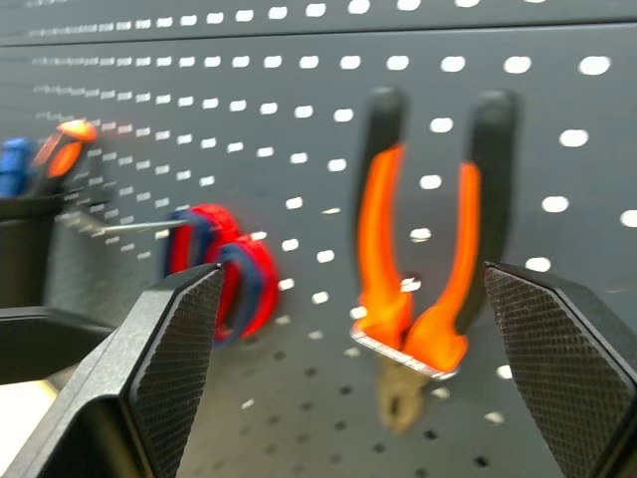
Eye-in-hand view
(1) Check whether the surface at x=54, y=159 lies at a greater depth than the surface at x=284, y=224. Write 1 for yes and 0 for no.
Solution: 1
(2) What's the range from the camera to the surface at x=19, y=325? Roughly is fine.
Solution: 142 millimeters
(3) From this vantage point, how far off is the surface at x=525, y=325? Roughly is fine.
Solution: 85 millimeters
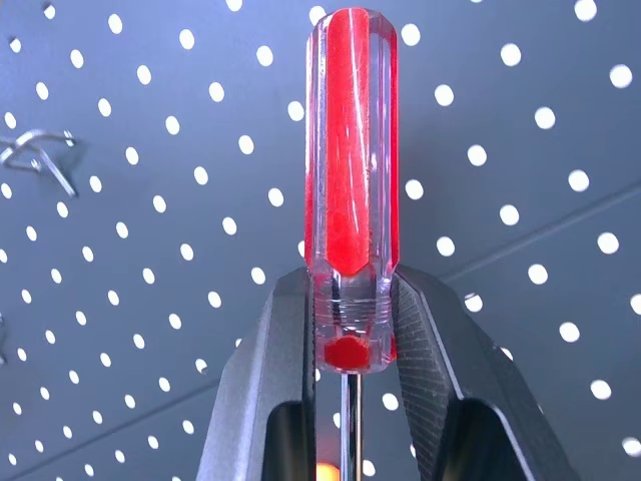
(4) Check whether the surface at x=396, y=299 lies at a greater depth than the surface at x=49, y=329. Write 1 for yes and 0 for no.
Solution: 0
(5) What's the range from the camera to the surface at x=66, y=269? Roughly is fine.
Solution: 183 millimeters
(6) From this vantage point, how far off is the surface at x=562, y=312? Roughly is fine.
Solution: 139 millimeters
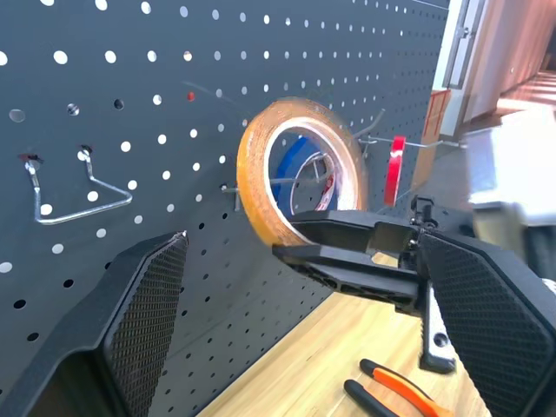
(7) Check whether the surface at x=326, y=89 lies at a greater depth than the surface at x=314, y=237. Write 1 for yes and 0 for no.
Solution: 1
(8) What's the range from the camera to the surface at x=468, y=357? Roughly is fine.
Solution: 79 millimeters
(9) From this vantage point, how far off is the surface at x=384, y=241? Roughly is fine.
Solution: 186 millimeters
